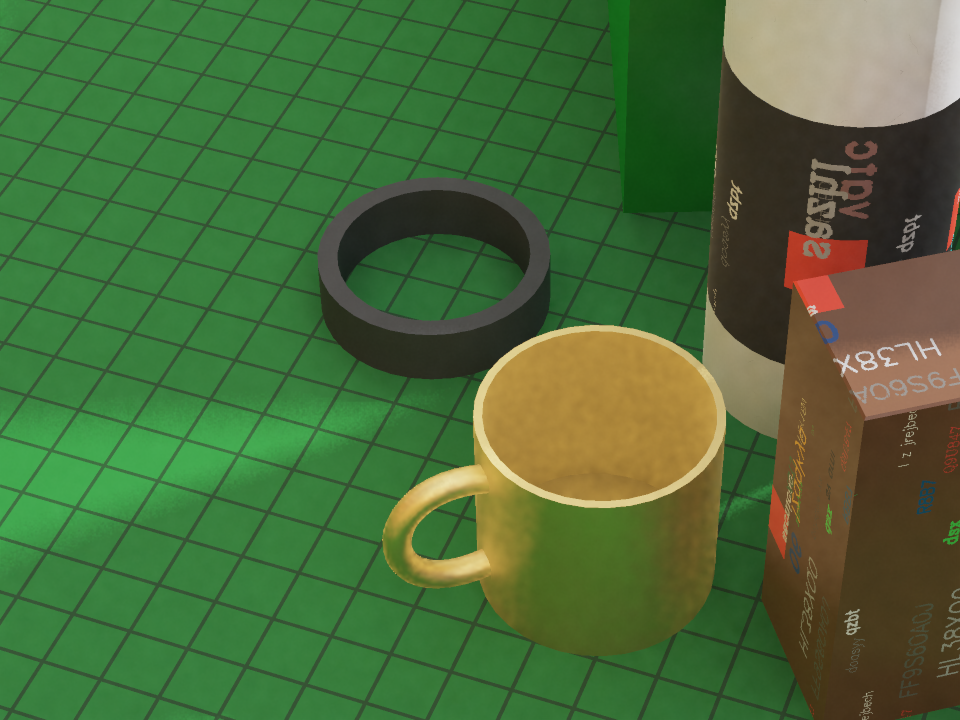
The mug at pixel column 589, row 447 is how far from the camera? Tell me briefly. About 89.0 centimetres.
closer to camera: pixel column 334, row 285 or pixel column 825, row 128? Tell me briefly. That's pixel column 825, row 128.
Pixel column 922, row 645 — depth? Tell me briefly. Roughly 79.6 centimetres.
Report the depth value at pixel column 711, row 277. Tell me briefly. Looks like 90.3 centimetres.
